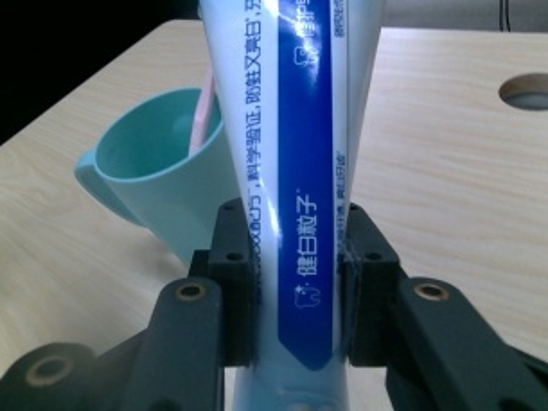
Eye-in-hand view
Q: please estimate depth for point (187,250)
Report lengths in cm. Number only.
A: 26
Q: Tell me whether point (482,162) is closer to the camera than point (26,140). Yes or no?
A: yes
Q: Please compare point (530,51) and point (245,146) and say which is nearer to the camera.
A: point (245,146)
Q: how much further is point (101,99) than point (516,121) from the cam
Report lengths in cm. Number only.
A: 21
Q: I'm wondering how far point (530,51) is from point (482,162). Report lengths in cm. Number only.
A: 14
Q: Estimate, in the real 3D scene, the distance from point (245,146) to point (101,99). Report lengths in cm. Number only.
A: 50
